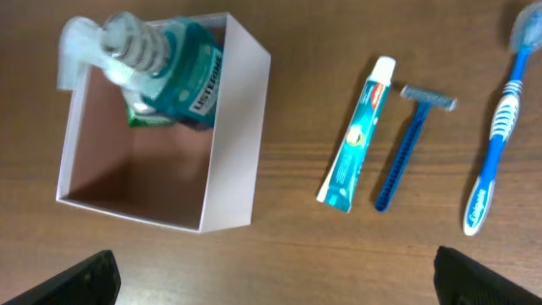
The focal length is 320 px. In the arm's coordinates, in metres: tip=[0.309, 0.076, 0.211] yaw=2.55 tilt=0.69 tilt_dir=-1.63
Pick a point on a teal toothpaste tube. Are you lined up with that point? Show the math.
Teal toothpaste tube: pixel (339, 188)
Going straight down, the gripper lands at: (361, 223)
Offset right in the image ≈ -0.018 m
Offset up in the image ≈ 0.034 m
Image right, in the arm's axes = (cos(yaw), sin(yaw)) = (cos(2.55), sin(2.55)) = (-0.830, 0.558)
Image up, in the arm's axes = (-sin(yaw), cos(yaw)) = (-0.558, -0.830)
Move = offset right * image right + offset up * image up = -0.018 * (-0.830, 0.558) + 0.034 * (-0.558, -0.830) = (-0.004, -0.038) m
Goal = tip + move = (0.309, 0.076) + (-0.004, -0.038) = (0.305, 0.038) m
Length of the move = sqrt((-0.004)^2 + (-0.038)^2) = 0.038 m
Lined up (within 0.02 m)? 0.038 >= 0.02, so no
